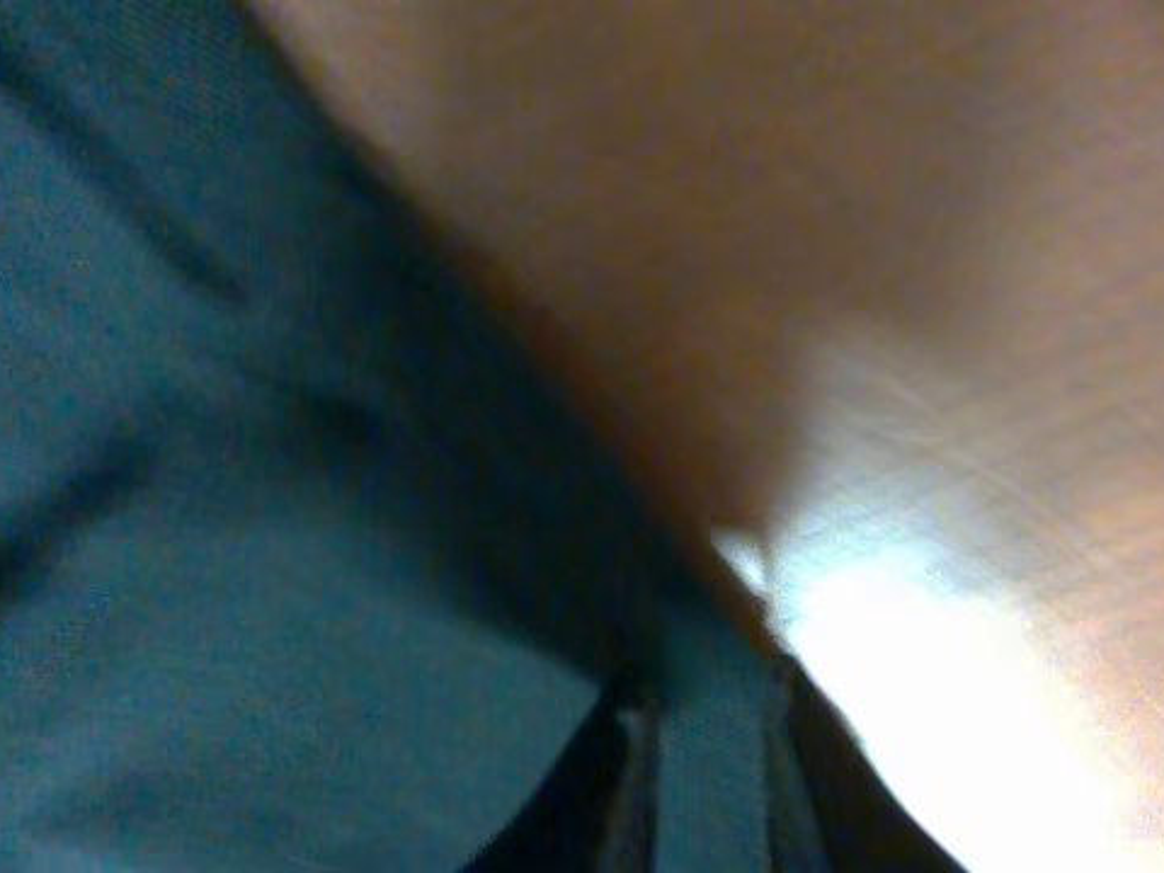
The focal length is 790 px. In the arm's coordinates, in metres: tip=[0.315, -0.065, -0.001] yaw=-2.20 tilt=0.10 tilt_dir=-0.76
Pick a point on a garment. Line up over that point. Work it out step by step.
Garment: pixel (335, 643)
Spot straight below the gripper: (701, 666)
Gap right in the image ≈ -0.048 m
Gap up in the image ≈ 0.003 m
Image right, in the arm's axes = (cos(yaw), sin(yaw)) = (cos(-2.20), sin(-2.20)) = (-0.589, -0.808)
Image up, in the arm's axes = (-sin(yaw), cos(yaw)) = (0.808, -0.589)
Move = gap right * image right + gap up * image up = -0.048 * (-0.589, -0.808) + 0.003 * (0.808, -0.589) = (0.031, 0.037) m
Goal = tip + move = (0.315, -0.065) + (0.031, 0.037) = (0.346, -0.028) m
Distance to move = sqrt(0.031^2 + 0.037^2) = 0.048 m
Lined up before the move (within 0.02 m)? 0.048 >= 0.02, so no
